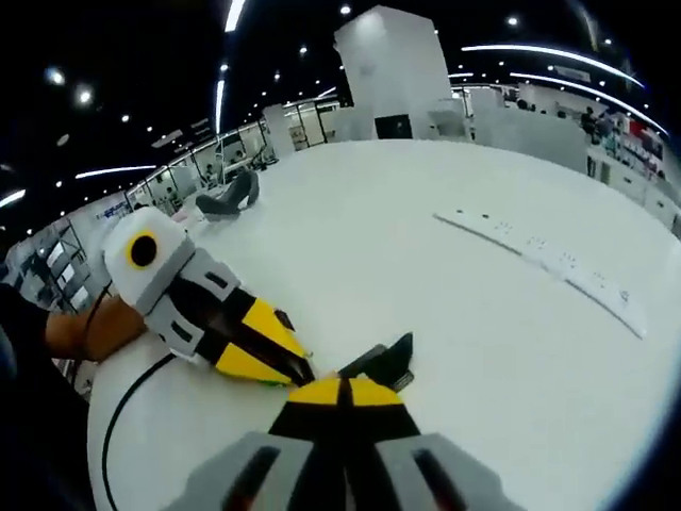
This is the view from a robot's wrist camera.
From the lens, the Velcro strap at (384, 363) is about 131 mm away.
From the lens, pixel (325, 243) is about 275 mm away.
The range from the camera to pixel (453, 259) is 197 mm.
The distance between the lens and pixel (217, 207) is 420 mm.
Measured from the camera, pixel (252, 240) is 343 mm away.
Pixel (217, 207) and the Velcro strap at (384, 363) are 458 mm apart.
